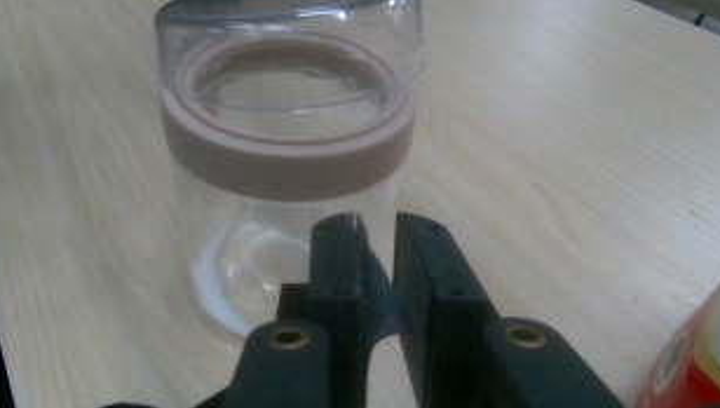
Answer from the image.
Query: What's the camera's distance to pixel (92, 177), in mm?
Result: Pixel (92, 177) sits about 252 millimetres away.
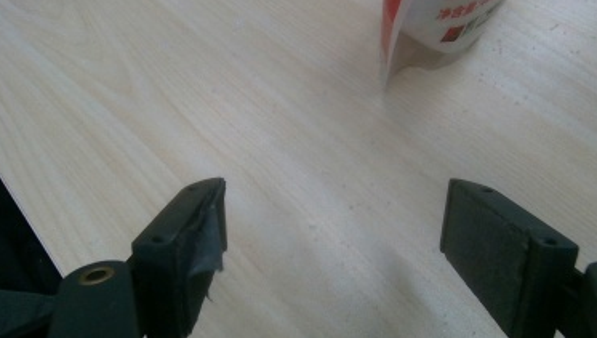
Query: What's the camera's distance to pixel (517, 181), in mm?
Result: Pixel (517, 181) sits about 144 millimetres away.
